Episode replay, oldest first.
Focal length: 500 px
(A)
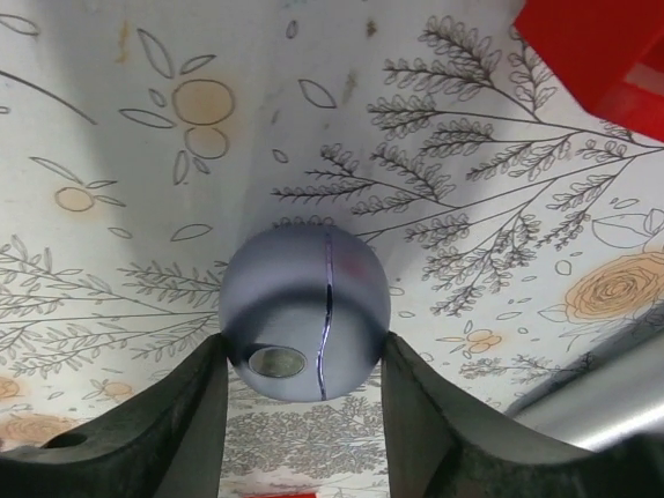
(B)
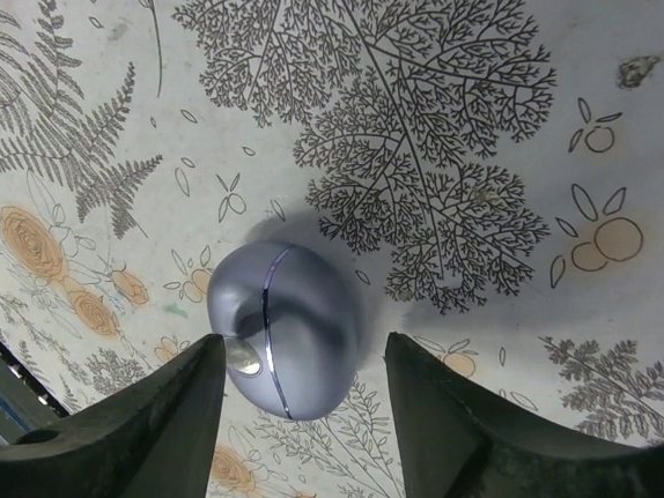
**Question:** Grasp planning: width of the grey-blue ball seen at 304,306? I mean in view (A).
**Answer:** about 0.047 m

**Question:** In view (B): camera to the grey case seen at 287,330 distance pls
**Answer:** about 0.146 m

